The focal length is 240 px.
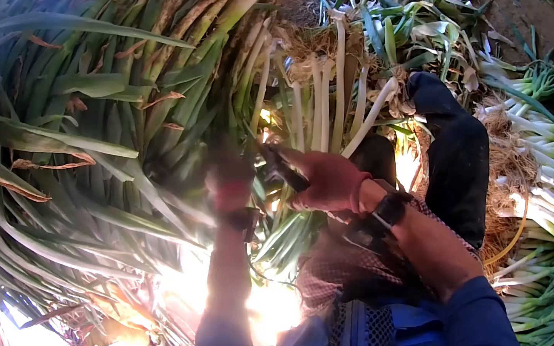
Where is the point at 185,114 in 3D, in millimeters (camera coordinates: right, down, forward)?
(-173, -112, 415)

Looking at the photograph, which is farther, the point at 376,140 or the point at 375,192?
the point at 376,140

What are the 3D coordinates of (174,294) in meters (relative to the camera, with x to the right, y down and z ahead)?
(-0.612, 0.756, 1.213)

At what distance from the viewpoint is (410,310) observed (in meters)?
0.245

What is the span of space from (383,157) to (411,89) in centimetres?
31.5

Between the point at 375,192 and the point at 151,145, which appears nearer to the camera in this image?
the point at 375,192

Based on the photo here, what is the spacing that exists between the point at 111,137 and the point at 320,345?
43.2 cm

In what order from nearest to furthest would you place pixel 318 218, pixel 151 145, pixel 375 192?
pixel 375 192, pixel 151 145, pixel 318 218

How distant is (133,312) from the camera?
1097 mm

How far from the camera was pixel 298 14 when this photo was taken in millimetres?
800

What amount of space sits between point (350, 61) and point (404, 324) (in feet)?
1.713

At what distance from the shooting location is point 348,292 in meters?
0.343

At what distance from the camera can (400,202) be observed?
0.279m

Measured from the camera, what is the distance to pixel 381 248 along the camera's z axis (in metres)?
0.303

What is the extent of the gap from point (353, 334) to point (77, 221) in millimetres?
418

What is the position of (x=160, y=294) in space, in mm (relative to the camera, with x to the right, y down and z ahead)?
(-705, 766, 1192)

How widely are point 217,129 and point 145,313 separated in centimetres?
140.4

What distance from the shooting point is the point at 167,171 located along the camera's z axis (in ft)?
1.442

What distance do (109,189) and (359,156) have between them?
475mm

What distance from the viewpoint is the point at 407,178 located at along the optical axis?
724 mm

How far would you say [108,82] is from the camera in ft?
0.876

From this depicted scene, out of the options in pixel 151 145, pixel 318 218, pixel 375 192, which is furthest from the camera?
pixel 318 218

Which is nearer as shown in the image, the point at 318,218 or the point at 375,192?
the point at 375,192
